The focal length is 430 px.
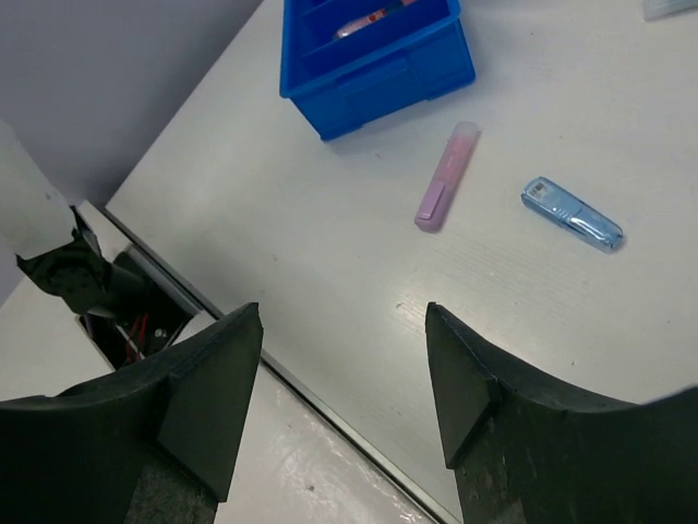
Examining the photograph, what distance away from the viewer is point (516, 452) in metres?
0.06

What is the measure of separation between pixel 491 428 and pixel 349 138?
0.46 m

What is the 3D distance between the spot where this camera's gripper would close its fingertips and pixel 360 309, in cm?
25.2

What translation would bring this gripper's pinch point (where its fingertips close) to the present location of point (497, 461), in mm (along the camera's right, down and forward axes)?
(29, 15, -78)

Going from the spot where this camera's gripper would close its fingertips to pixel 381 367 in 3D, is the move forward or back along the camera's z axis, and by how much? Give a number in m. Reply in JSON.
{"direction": "forward", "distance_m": 0.217}

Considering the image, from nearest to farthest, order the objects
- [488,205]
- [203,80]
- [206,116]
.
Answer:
[488,205] < [206,116] < [203,80]

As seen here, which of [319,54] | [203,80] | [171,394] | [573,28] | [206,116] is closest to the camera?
[171,394]

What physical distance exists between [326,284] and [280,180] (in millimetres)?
168

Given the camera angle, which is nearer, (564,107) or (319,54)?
(564,107)

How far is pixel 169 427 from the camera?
7.8 cm

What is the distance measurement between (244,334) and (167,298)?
0.43m

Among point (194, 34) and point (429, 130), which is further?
point (194, 34)

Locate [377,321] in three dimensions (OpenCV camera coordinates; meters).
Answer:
(0.017, 0.056, 0.386)

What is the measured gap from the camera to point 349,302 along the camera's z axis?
40.7 centimetres

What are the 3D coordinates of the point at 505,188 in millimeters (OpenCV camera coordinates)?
(132, -63, 384)

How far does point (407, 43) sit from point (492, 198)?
0.547 ft

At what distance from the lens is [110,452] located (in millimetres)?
61

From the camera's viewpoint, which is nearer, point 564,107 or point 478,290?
point 478,290

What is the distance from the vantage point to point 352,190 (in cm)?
46.5

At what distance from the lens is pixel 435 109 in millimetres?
461

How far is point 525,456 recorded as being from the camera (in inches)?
2.36

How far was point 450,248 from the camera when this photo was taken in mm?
383

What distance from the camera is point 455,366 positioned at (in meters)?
0.10

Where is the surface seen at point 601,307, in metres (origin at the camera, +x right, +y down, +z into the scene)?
(0.177, 0.035, 0.309)

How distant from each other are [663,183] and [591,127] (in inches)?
3.15

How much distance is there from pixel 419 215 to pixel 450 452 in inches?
11.91

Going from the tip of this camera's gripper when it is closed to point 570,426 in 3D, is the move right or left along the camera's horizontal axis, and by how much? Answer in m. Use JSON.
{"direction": "right", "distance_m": 0.029}
